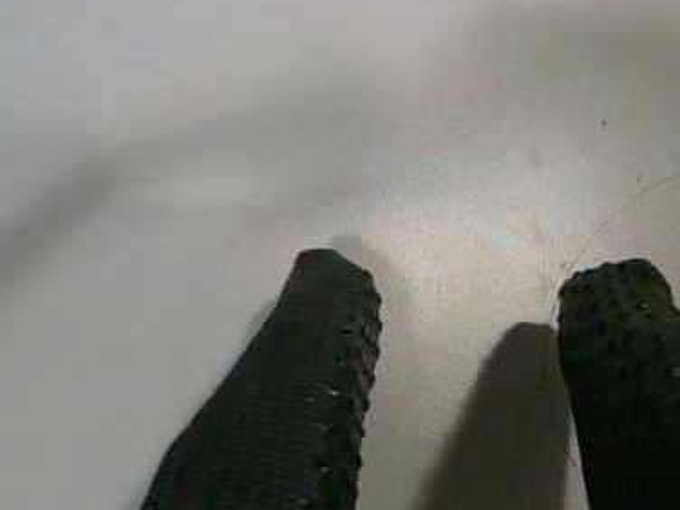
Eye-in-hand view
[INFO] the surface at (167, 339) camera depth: 10.1 centimetres
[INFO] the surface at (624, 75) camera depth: 12.0 centimetres
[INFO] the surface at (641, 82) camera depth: 12.0 centimetres
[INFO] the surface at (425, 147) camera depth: 11.4 centimetres
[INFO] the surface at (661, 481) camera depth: 6.7 centimetres
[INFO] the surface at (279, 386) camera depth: 7.5 centimetres
